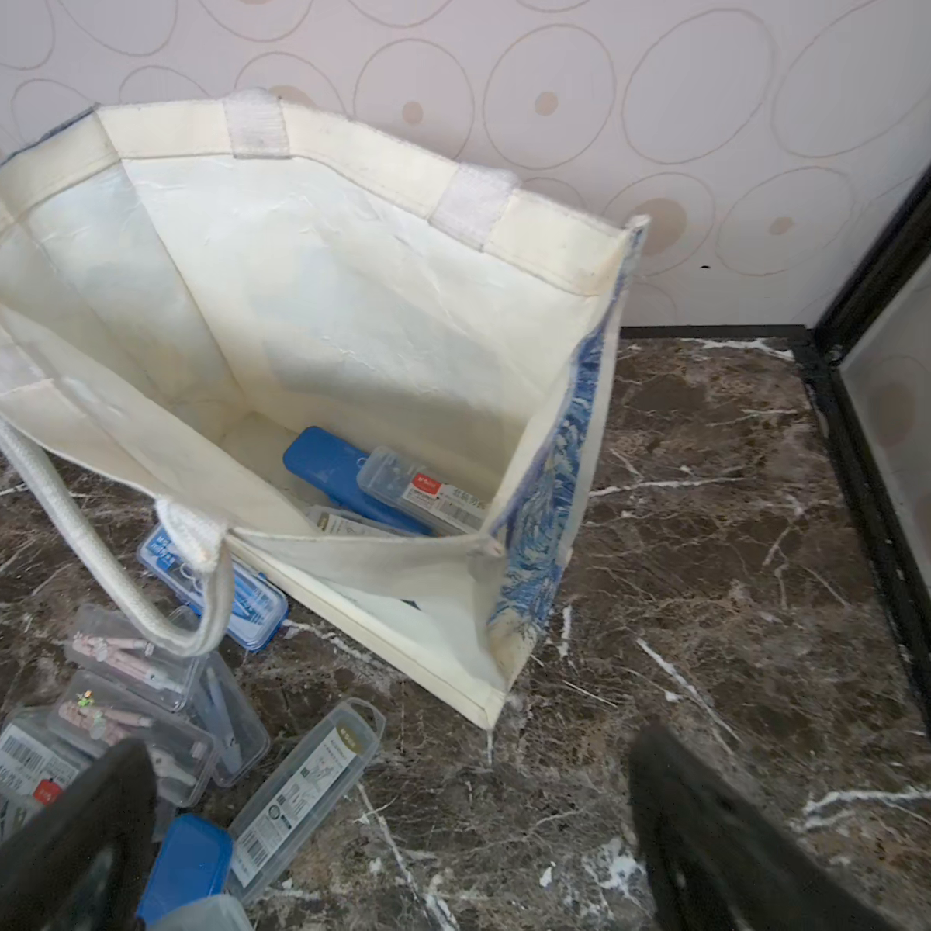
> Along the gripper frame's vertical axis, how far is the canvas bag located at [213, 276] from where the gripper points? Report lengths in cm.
Up 2.9cm
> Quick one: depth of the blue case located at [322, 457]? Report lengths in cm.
About 48.4cm
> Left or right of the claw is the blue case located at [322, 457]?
Left
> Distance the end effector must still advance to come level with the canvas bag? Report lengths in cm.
About 35.0cm
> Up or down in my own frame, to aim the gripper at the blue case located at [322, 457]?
Down
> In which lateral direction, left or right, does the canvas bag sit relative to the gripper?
Left
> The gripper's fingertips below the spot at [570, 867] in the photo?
No
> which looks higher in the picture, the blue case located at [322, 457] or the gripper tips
The blue case located at [322, 457]
